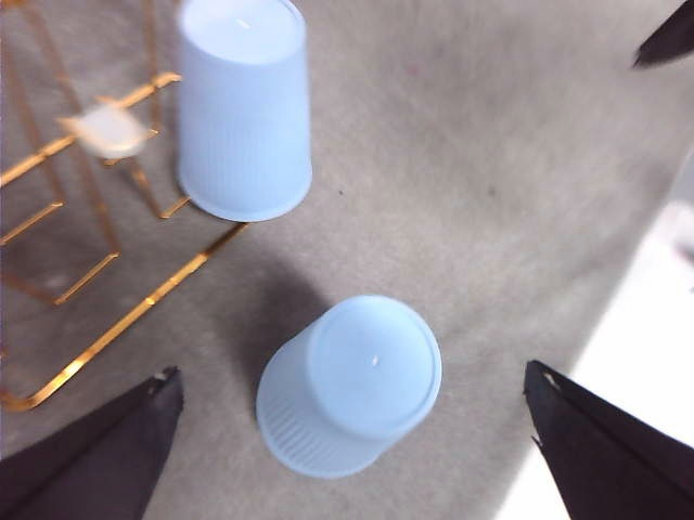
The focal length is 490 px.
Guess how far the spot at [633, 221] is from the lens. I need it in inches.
Depth: 16.9 in.

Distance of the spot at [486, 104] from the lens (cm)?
Its depth is about 44.6 cm.

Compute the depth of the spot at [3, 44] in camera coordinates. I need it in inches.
The depth is 14.1 in.

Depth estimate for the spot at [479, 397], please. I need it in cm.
33.7 cm from the camera.

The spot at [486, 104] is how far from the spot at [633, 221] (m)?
Around 0.164 m.

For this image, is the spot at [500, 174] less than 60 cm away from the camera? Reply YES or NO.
YES

